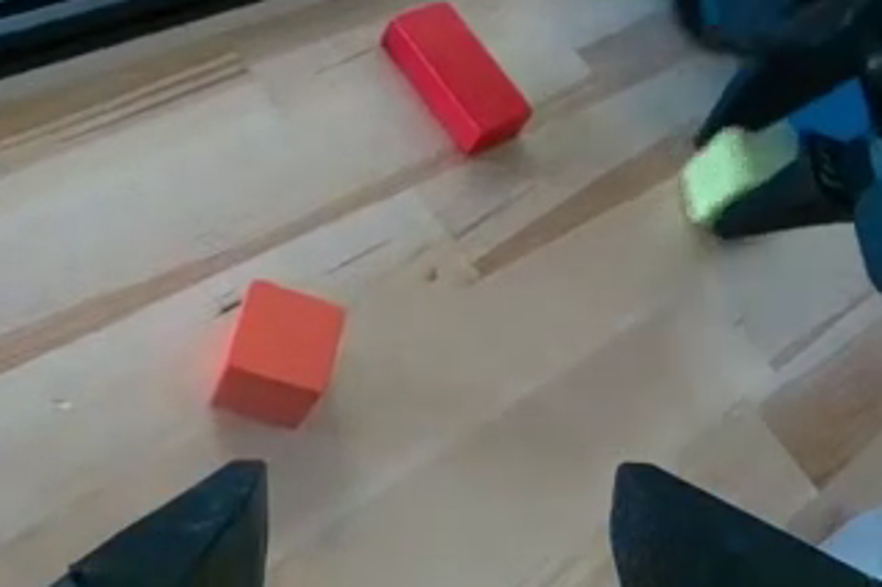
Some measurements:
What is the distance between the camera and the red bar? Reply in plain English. I'd say 34.7cm.
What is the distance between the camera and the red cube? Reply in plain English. I'd say 25.5cm.
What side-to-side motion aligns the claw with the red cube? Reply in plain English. Probably 3.8cm to the left.
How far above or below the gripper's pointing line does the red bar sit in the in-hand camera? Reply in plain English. 3.8cm up in the tool frame.
